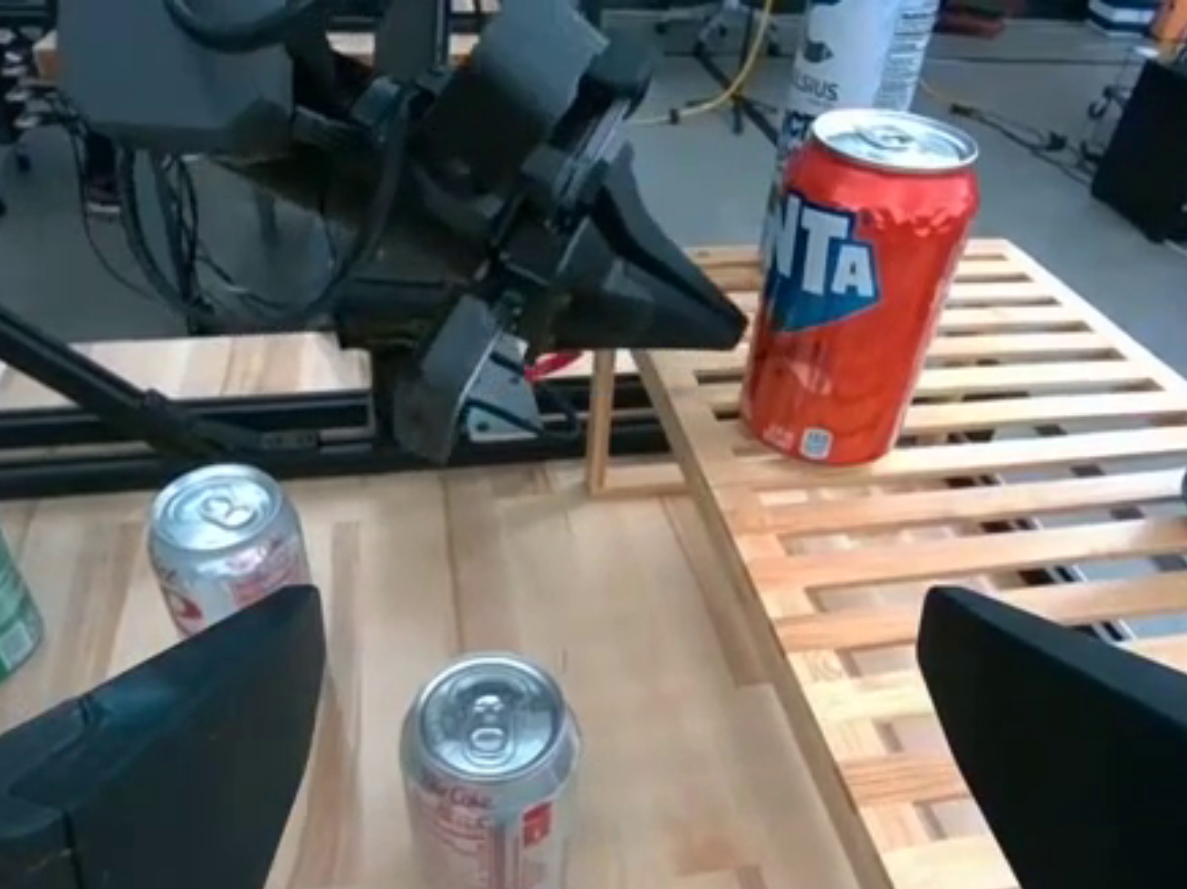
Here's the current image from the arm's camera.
How long is it, the Fanta can? Use centimetres.
12.8 cm, roughly.

Quick one: is the Fanta can under 10 cm wide?
yep

What's the depth to the Fanta can? Use centimetres.
Estimated at 29.7 cm.

